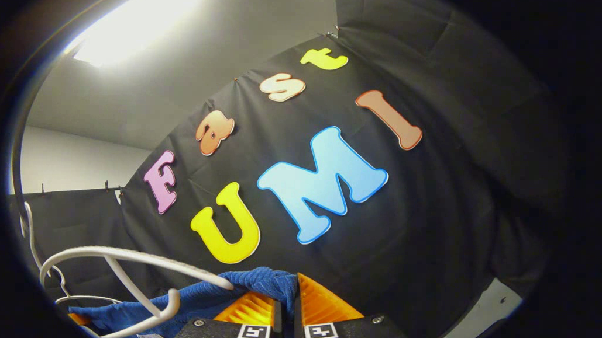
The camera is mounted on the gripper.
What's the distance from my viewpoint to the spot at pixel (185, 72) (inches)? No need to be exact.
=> approx. 49 in
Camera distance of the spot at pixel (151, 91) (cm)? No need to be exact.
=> approx. 119 cm
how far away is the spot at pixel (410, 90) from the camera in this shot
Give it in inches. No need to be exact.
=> approx. 25 in
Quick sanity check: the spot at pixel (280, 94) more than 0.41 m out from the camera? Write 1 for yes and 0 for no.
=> 1
